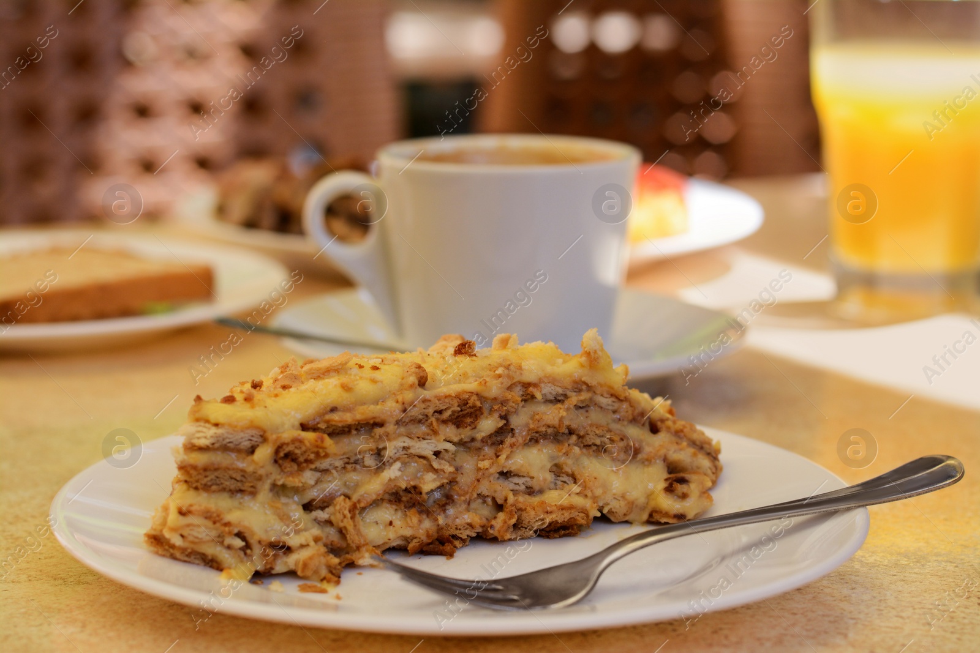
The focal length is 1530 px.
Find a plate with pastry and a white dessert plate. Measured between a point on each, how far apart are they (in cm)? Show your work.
Plate with pastry: pixel (443, 494), depth ≈ 36.1 cm
White dessert plate: pixel (404, 605), depth ≈ 32.3 cm
Offset in the image plane ≈ 2.1 cm
Depth offset = 36.1 - 32.3 = 3.8 cm
Distance = √(offset in the image plane² + depth offset²) = √(2.1² + 3.8²) = 4.3 cm
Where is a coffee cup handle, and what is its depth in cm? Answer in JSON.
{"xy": [358, 253], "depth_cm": 52.7}
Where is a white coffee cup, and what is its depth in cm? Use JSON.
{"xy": [488, 237], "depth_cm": 48.6}
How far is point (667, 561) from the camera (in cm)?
34.3
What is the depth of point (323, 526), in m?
0.350
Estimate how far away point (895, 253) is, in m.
0.593
